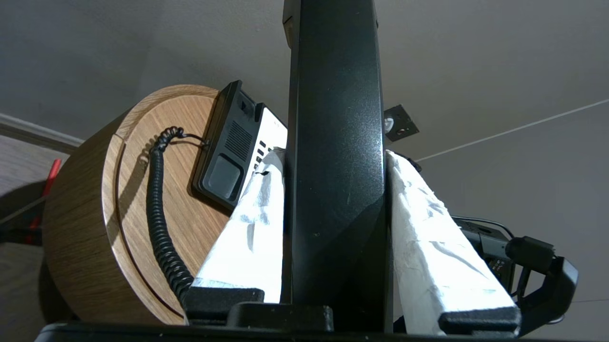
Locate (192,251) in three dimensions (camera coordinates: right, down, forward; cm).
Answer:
(-15.2, 10.2, 40.9)

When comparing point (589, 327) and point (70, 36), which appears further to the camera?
point (589, 327)

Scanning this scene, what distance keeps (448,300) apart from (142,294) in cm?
35.7

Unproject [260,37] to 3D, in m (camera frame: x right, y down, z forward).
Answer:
(-0.082, -0.238, 0.542)

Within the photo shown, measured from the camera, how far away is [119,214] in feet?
1.115

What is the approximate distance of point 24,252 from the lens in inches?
27.65

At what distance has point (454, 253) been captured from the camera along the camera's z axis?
70mm

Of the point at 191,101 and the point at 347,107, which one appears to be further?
the point at 191,101

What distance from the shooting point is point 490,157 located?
3.026 feet

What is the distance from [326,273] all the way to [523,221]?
938 mm

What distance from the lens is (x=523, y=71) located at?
0.681 meters

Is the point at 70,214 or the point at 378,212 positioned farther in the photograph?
the point at 70,214

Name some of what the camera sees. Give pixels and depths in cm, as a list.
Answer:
- phone handset [335,118]: 10.5 cm

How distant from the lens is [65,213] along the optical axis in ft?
1.191

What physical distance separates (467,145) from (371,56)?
986mm

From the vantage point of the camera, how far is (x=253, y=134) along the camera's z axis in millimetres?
514

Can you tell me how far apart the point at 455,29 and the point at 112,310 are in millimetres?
686

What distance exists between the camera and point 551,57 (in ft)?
2.111
